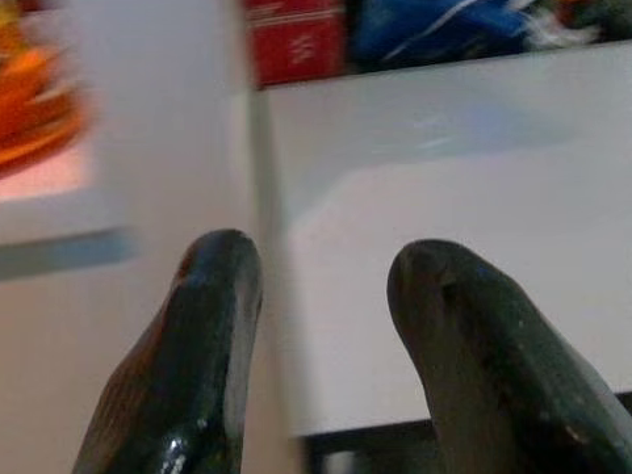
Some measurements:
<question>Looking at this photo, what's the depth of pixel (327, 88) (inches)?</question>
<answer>I'd say 33.0 in.</answer>
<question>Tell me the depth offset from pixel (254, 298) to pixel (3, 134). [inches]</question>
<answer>Around 13.4 in deeper.</answer>
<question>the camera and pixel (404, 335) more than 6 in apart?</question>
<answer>no</answer>
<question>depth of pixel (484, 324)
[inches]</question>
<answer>I'd say 2.8 in.</answer>
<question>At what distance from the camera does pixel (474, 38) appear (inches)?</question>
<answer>It's roughly 36.1 in from the lens.</answer>
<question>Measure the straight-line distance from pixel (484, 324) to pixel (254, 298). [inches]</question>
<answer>Close to 1.4 in.</answer>
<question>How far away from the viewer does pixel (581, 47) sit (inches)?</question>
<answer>Depth: 36.0 in.</answer>
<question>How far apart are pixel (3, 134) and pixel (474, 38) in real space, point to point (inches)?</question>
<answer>Around 30.2 in, point to point.</answer>
